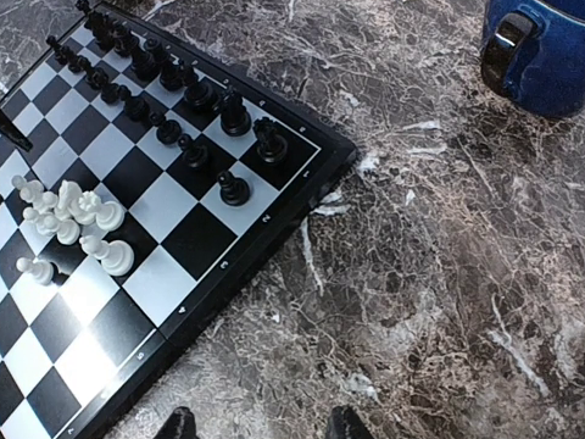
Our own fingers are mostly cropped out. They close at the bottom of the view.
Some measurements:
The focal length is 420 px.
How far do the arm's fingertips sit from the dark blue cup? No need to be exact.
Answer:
approx. 29cm
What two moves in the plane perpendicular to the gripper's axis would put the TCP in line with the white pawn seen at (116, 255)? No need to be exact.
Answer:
8cm to the left / 3cm down
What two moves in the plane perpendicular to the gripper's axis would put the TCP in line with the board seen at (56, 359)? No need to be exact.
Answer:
12cm to the left / 8cm down
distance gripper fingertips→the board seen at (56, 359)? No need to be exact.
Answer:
approx. 17cm
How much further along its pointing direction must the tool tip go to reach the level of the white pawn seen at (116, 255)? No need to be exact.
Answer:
approx. 12cm
